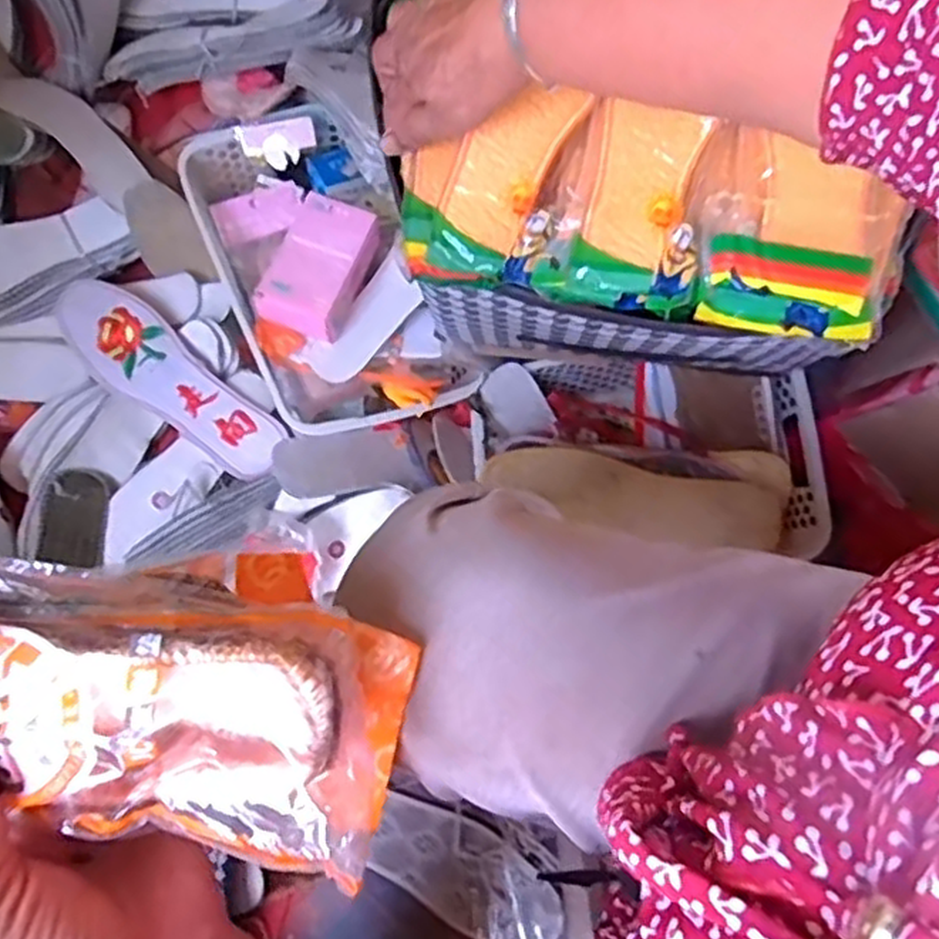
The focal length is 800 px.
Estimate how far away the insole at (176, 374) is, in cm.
73.2
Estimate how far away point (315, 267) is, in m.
0.65
